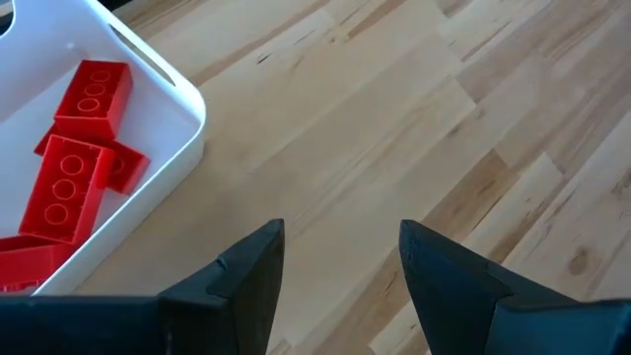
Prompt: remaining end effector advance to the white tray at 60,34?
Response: about 15.0 centimetres

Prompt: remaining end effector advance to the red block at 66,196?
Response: about 9.0 centimetres

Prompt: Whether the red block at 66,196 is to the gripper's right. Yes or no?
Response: no

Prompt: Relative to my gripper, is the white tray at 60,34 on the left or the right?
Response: left

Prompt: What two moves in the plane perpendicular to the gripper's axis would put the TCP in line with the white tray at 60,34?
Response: left by 19.4 centimetres, up by 7.6 centimetres

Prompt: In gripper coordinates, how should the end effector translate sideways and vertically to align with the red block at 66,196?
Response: left by 17.2 centimetres, down by 2.4 centimetres

